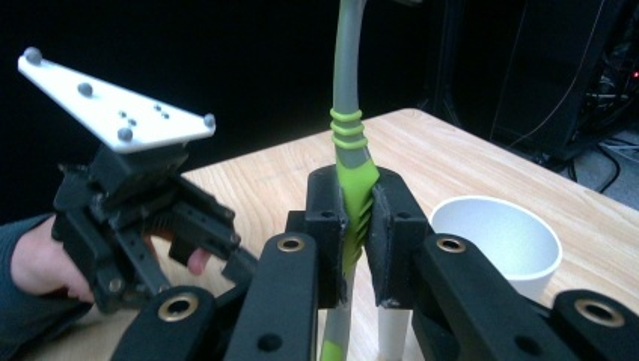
### Judging by depth only, is the point at x=196, y=17 nearer to the viewer than the green toothbrush @ x=354, y=187? (Y/N)
N.

### Out of the point at x=228, y=163 and the point at x=493, y=251, which one is the farther away?
The point at x=228, y=163.

### Order the point at x=430, y=78 and the point at x=326, y=268 by distance to the camera: which is closest?
The point at x=326, y=268.

### I'd like the distance from the camera to the point at x=505, y=229. A rough figure will do.
0.23 m.

### Find out if the point at x=568, y=191 is farther than 0.5 m from the camera
(Y/N)
N.

### Tell me the distance between the point at x=430, y=78 and the green toothbrush @ x=354, y=187. A rough figure will do.
1.26 m.

